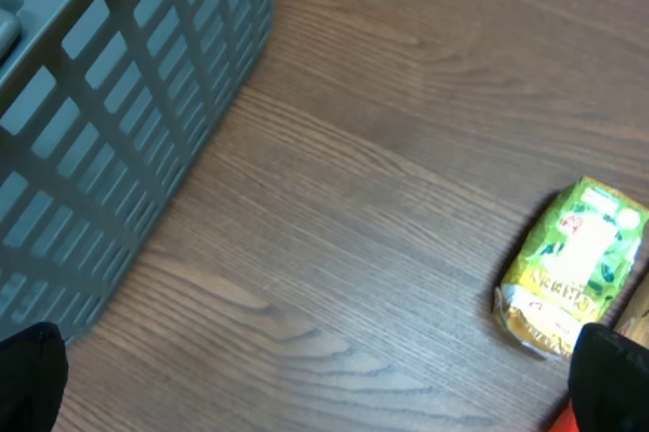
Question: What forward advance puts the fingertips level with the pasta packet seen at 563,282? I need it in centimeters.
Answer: Approximately 20.9cm.

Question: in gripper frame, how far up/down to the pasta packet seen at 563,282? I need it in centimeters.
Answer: Down 14.7cm.

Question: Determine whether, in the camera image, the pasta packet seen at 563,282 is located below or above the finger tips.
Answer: Above.

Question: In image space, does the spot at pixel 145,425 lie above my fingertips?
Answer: No.

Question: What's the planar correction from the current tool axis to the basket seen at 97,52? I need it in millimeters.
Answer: Left 91mm and up 31mm.

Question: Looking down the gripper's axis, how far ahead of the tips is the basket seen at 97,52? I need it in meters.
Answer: Approximately 0.139m.

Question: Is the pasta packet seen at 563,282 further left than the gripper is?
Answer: No.

